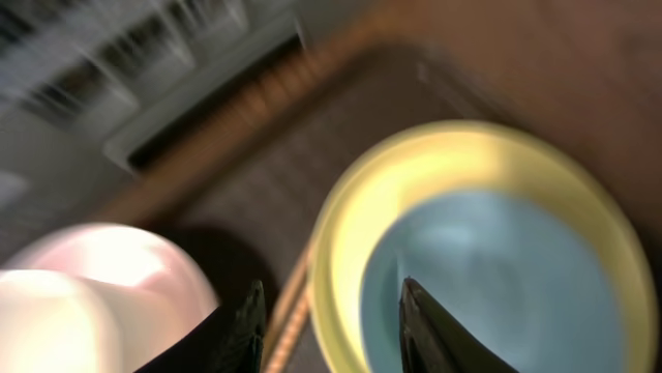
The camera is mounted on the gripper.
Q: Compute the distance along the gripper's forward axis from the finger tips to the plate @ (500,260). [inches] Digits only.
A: 4.1
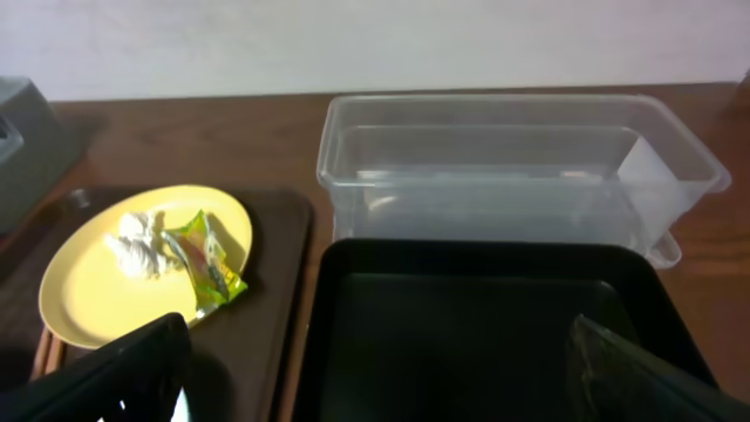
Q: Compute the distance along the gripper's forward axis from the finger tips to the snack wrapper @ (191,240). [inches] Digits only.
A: 9.8
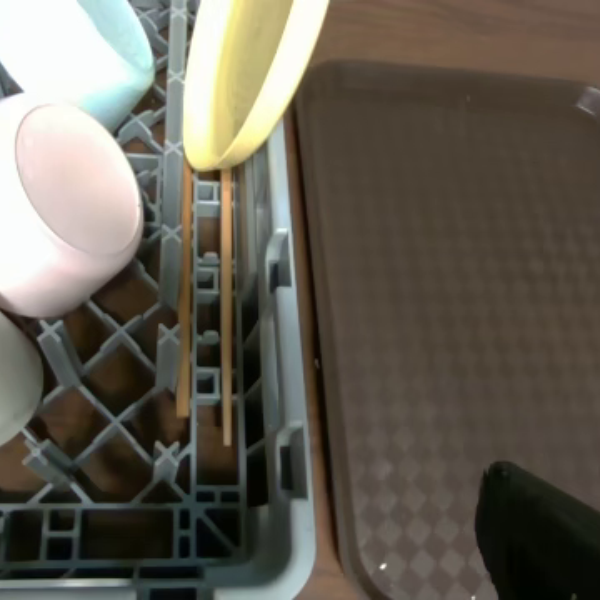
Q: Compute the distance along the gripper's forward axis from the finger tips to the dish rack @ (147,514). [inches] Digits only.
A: 5.7
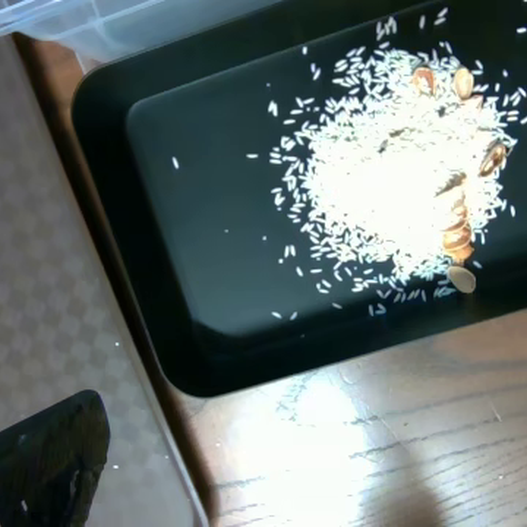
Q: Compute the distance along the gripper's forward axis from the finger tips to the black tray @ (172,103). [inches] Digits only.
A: 8.8
